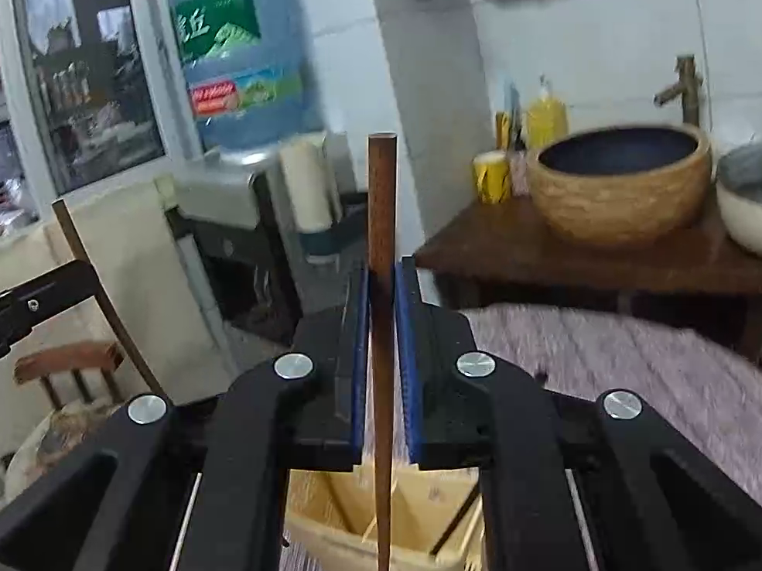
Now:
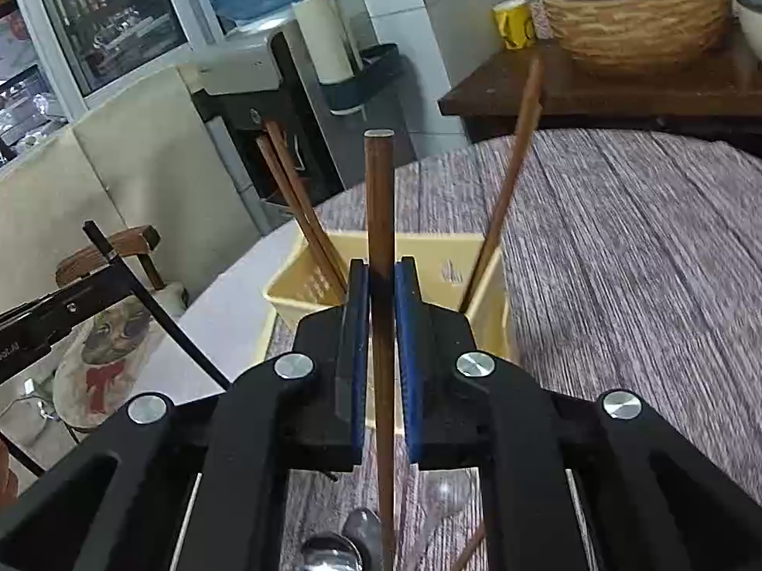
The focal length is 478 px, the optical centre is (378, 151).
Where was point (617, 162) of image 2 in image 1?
[586, 350]
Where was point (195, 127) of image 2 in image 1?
[166, 242]
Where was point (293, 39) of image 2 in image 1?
[275, 180]
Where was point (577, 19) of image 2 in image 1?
[558, 193]
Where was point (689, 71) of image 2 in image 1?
[662, 246]
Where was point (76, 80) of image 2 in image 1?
[51, 175]
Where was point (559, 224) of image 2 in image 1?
hidden
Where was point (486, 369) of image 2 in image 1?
on the gripper
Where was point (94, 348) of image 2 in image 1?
[50, 452]
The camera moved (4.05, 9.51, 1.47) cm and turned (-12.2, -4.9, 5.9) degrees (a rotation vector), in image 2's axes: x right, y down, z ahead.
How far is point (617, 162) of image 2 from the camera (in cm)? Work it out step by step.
In image 1: (586, 350)
Lens distortion: too large to triangulate
Depth by eye ≈ 53.6 cm
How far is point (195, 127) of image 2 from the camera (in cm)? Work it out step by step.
In image 1: (166, 242)
Lens distortion: too large to triangulate
Depth by eye ≈ 110.1 cm
